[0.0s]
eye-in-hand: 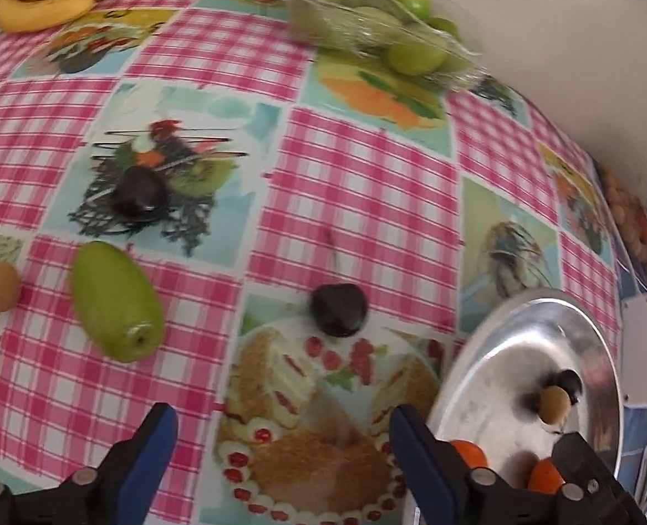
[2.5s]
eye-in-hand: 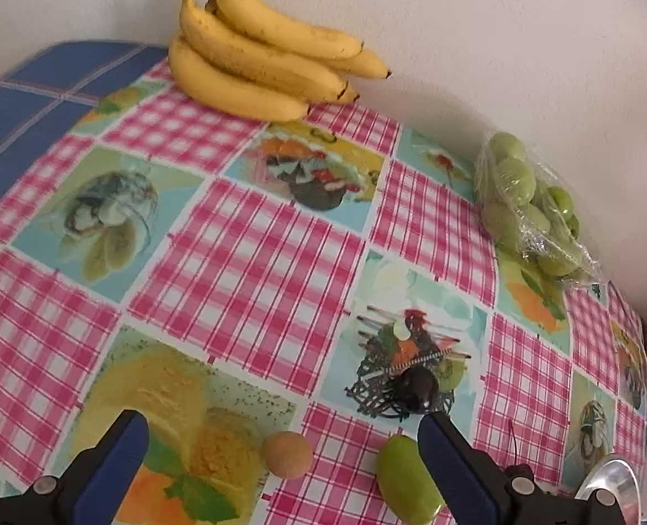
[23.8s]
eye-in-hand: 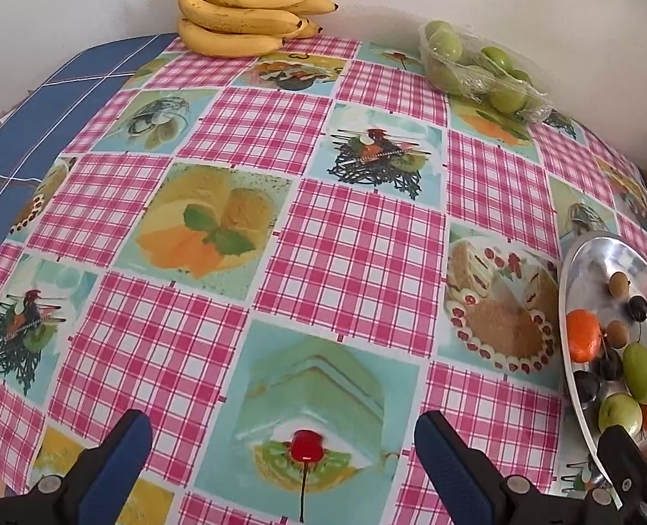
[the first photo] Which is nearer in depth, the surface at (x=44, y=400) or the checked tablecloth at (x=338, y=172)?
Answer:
the surface at (x=44, y=400)
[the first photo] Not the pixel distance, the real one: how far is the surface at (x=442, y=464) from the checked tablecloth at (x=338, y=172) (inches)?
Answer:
The distance is about 6.6 inches.
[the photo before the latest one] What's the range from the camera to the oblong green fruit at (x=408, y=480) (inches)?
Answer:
5.8 inches, roughly.
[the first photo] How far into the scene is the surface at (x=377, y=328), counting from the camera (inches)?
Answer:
Roughly 6.9 inches from the viewpoint.
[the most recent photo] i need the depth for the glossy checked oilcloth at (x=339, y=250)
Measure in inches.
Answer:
About 9.8 inches from the camera.
